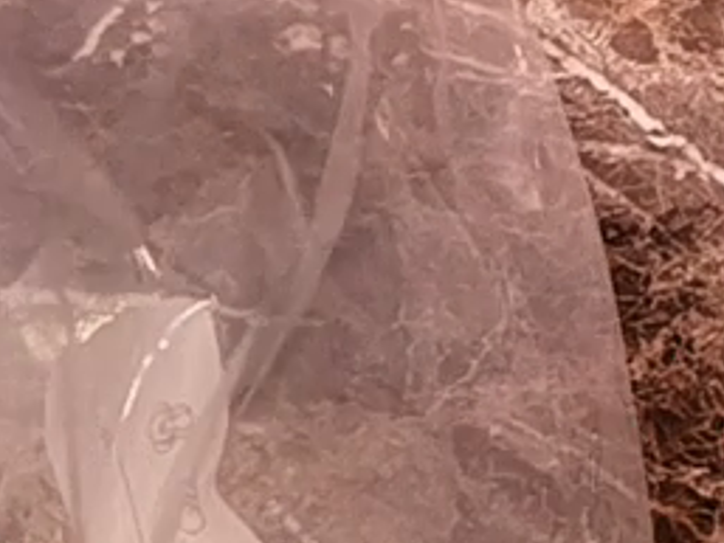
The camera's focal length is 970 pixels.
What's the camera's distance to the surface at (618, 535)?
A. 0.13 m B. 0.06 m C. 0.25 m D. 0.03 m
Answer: C. 0.25 m
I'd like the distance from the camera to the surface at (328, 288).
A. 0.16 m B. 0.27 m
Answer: B. 0.27 m
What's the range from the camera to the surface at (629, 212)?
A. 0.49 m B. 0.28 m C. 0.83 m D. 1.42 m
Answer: B. 0.28 m
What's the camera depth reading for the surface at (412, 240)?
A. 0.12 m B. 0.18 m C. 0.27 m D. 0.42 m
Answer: C. 0.27 m
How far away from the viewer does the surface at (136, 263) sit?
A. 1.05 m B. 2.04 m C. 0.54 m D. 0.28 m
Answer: D. 0.28 m
